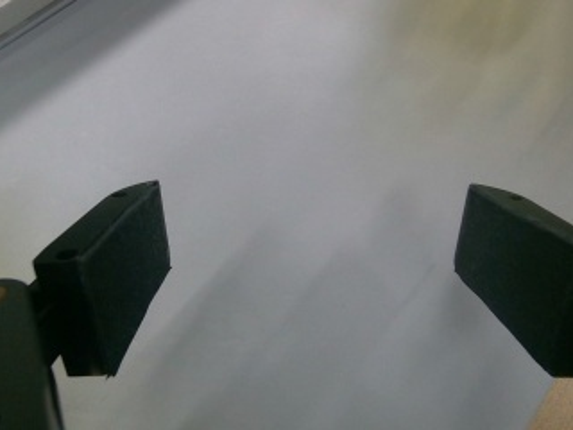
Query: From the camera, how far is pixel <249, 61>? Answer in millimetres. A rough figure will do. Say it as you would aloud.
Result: one hundred sixty-eight millimetres
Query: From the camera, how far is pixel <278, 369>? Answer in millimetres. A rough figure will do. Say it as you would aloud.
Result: one hundred fifteen millimetres
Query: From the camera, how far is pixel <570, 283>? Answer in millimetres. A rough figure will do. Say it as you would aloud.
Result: seventy-one millimetres
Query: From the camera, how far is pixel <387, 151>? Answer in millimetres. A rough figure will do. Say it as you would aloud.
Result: one hundred forty-five millimetres
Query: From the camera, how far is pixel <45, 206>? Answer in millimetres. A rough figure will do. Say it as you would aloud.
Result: one hundred forty-three millimetres
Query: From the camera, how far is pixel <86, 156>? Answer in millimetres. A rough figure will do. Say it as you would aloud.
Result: one hundred fifty-one millimetres
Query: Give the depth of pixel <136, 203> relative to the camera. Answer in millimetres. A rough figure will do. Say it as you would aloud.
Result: eighty-eight millimetres
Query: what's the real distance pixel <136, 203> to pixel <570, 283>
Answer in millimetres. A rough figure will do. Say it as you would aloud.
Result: eighty-nine millimetres
